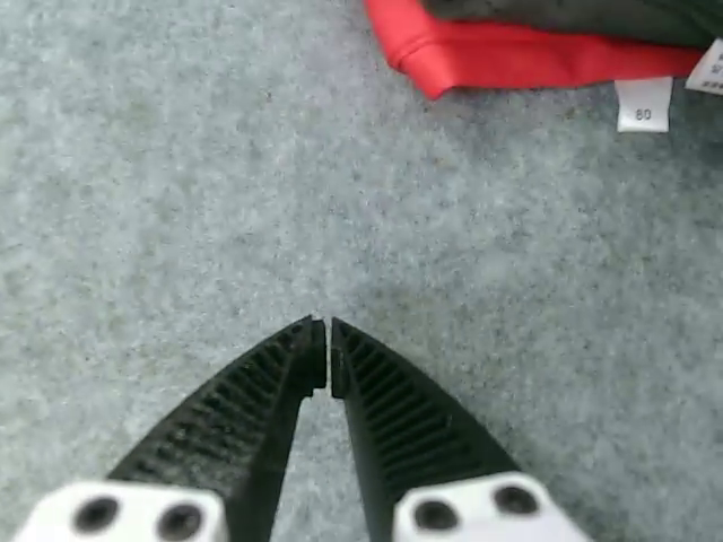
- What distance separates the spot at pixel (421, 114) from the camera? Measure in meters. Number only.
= 0.145
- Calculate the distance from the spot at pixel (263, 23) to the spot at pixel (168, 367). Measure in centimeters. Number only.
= 10.4
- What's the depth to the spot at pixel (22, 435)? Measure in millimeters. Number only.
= 145
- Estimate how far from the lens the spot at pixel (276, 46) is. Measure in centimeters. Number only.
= 15.2
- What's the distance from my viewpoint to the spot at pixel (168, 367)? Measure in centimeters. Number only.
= 14.3
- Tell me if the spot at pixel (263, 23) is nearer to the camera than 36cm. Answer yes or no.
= yes
